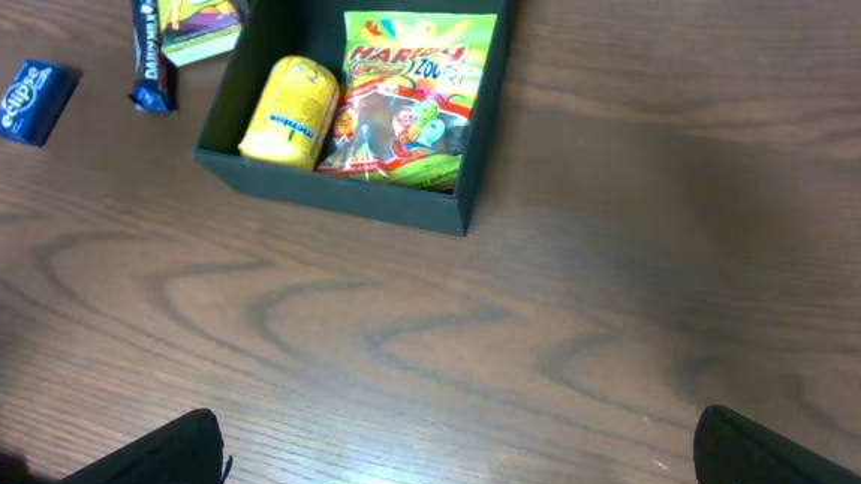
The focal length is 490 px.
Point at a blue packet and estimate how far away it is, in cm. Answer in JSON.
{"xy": [44, 83], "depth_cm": 43.9}
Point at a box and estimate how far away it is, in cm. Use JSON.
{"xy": [294, 27], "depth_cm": 43.5}
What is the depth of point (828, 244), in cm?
37.1
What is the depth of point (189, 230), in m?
0.415
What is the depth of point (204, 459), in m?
0.093
